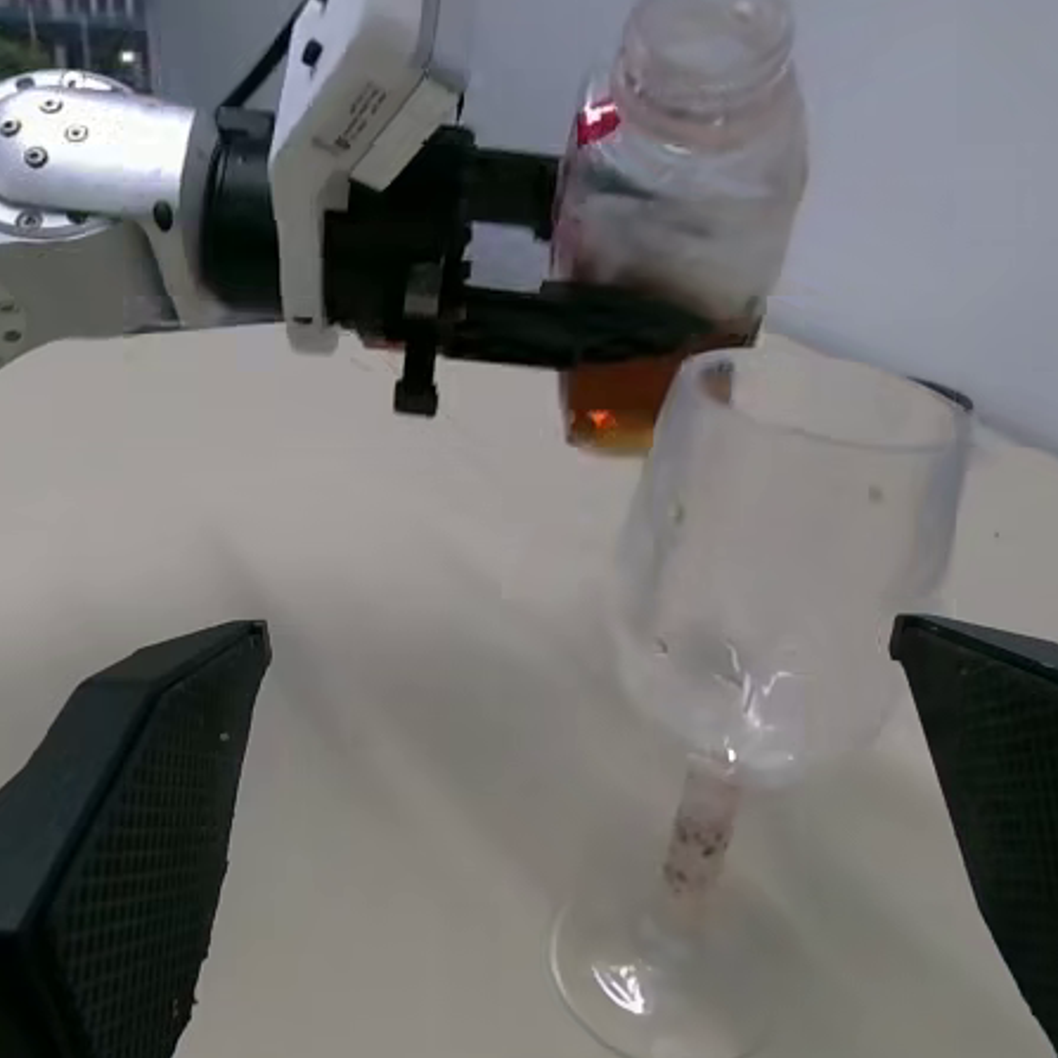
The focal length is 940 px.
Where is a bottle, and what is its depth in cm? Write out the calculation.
Location: (673, 218)
Opposite edges: (557, 222), (791, 222)
Apparent size = 791 - 557 = 234 px
Physical size ≈ 6.5 cm
Depth = focal length × physical size / apparent size = 940 × 6.5 / 234 = 26.1 cm
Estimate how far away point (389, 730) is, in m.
0.347
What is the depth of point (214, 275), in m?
0.271
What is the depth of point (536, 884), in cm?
29.2
